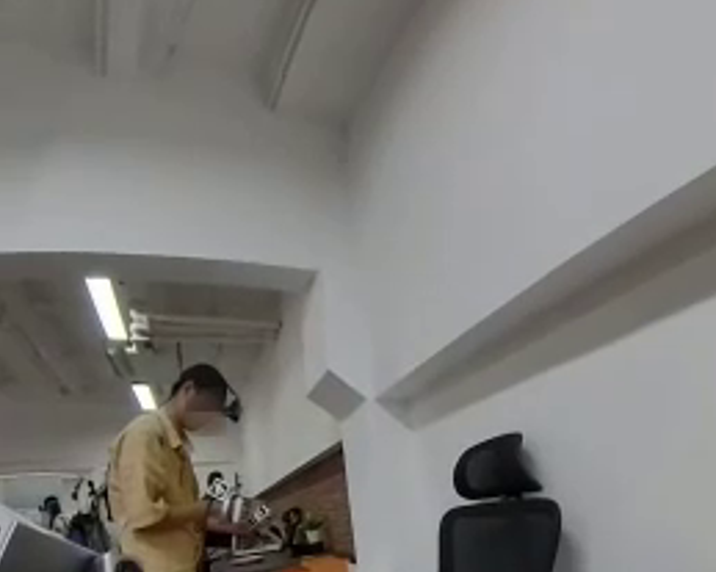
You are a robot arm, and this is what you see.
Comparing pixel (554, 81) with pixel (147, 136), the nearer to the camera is pixel (554, 81).
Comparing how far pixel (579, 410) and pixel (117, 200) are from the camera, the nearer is pixel (579, 410).
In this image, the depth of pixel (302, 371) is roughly 11.0 feet.
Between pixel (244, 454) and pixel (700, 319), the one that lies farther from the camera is pixel (244, 454).
